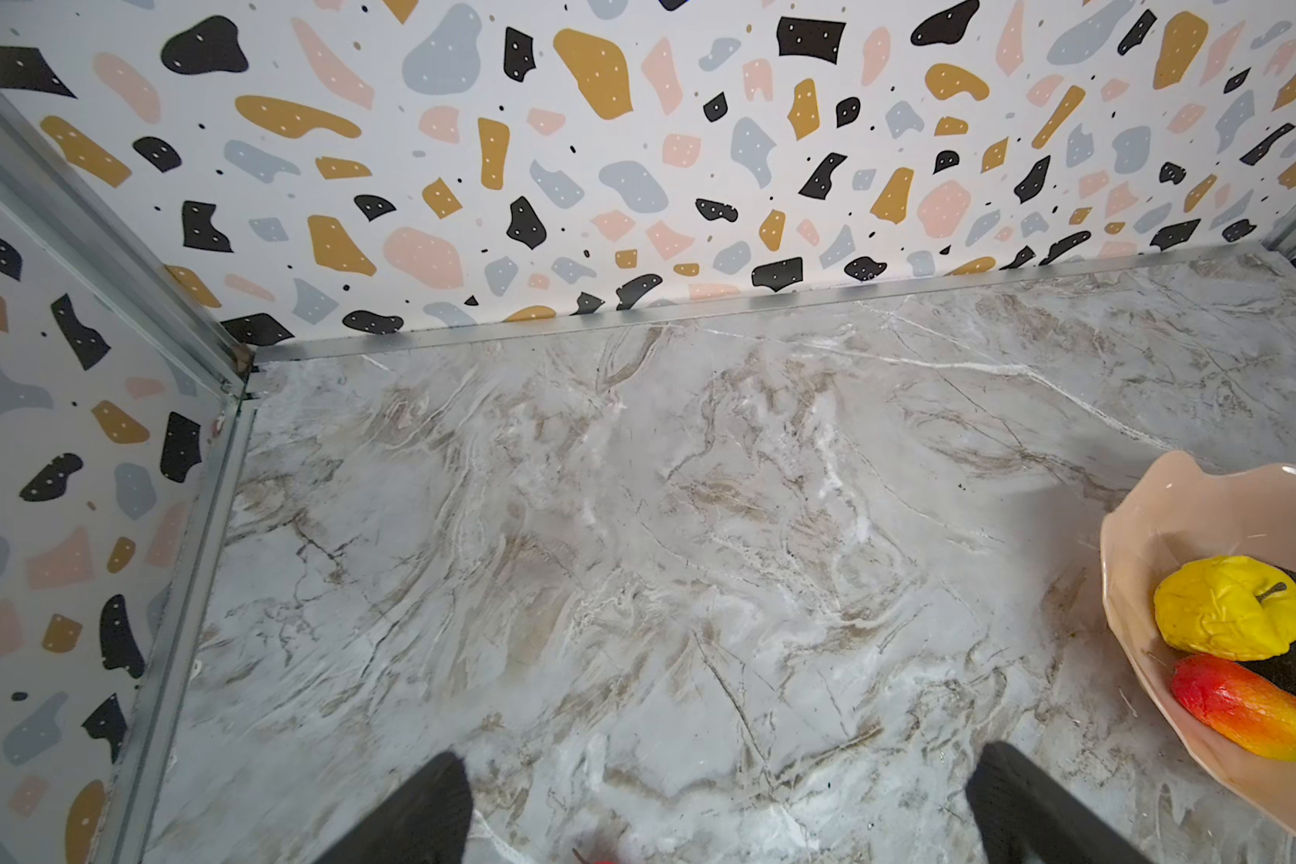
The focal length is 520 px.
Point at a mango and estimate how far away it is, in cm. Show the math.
Location: (1265, 720)
Endpoints: (1230, 740), (1263, 678)
Size in the image = sqrt((1263 - 1230)^2 + (740 - 678)^2) = 70 px
Physical size: about 4.2 cm
Depth = focal length * physical size / size in the image = 520 * 4.2 / 70 = 31.2 cm
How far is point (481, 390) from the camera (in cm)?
45.5
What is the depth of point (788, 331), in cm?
51.2
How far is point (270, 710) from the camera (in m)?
0.328
